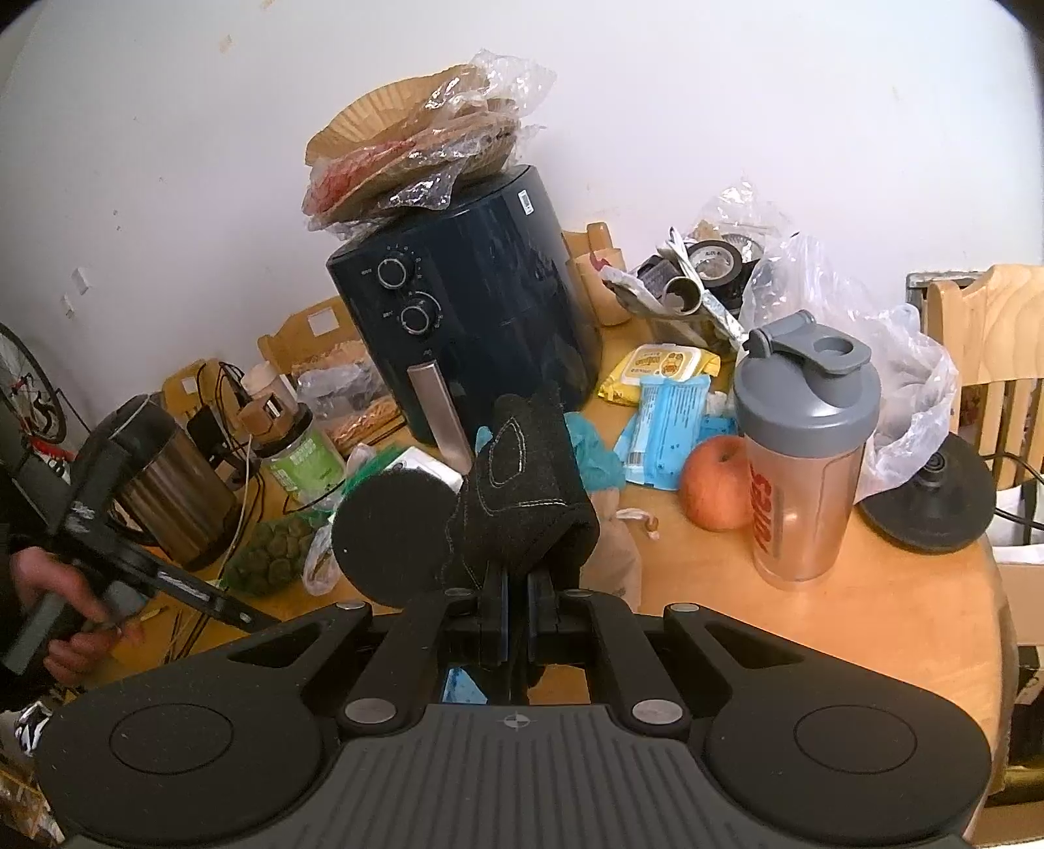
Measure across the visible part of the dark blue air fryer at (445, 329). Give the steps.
Physical size: about 24.5 cm
Edge pixels: (374, 360), (568, 277)
Apparent size = sqrt((568 - 374)^2 + (360 - 277)^2) = 211 px
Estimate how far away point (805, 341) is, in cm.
22.1
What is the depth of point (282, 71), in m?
0.636
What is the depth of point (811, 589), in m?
0.317
